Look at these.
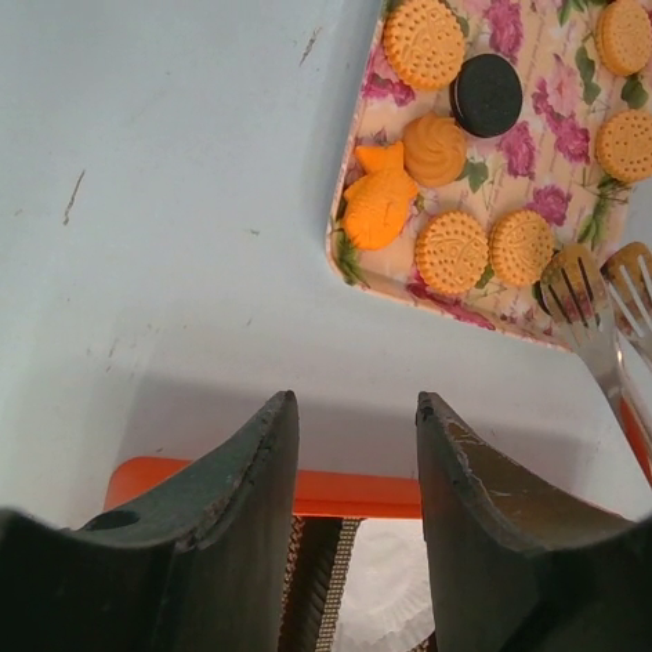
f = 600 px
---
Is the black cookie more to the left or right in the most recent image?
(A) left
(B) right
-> B
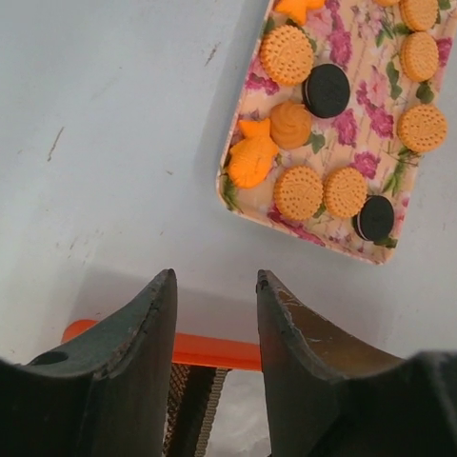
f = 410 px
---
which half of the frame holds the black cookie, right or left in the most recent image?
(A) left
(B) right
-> B
